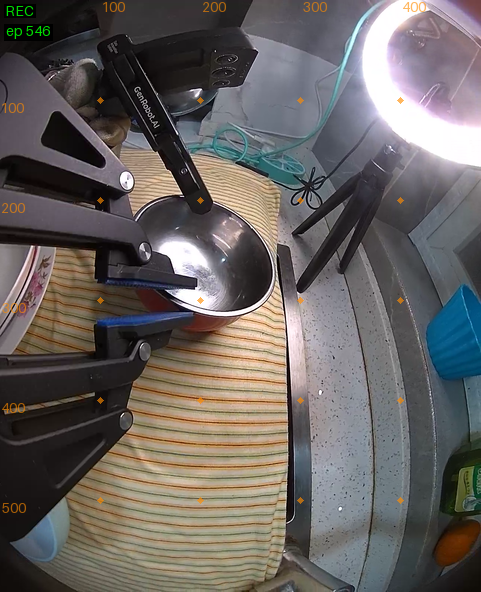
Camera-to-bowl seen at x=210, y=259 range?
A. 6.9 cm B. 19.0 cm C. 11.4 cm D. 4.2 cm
B.

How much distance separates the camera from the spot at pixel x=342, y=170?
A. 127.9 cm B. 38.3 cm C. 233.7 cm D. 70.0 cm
B.

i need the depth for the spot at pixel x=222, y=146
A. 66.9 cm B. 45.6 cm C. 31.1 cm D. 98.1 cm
B.

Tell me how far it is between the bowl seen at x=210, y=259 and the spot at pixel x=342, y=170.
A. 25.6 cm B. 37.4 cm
B.

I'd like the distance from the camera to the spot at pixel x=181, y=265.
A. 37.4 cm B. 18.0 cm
B.

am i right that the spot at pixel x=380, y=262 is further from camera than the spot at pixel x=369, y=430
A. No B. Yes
B.

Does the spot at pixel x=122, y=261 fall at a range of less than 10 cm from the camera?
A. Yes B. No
A.

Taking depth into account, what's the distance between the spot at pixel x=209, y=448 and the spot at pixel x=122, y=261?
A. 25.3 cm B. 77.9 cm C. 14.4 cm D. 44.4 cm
C.

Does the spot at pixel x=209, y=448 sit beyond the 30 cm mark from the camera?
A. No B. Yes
A.

